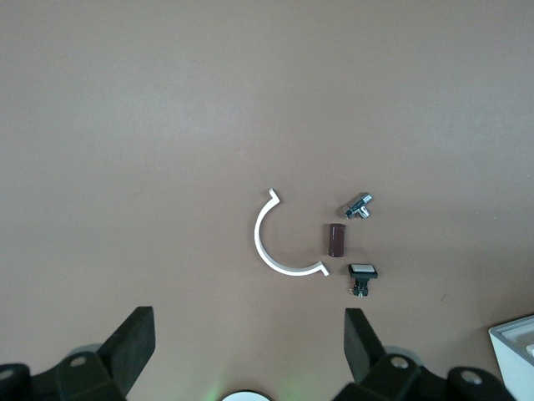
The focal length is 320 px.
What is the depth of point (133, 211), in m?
0.648
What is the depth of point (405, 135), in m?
0.605
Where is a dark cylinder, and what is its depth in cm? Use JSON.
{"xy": [336, 250], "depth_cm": 61.8}
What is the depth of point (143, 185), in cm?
63.9
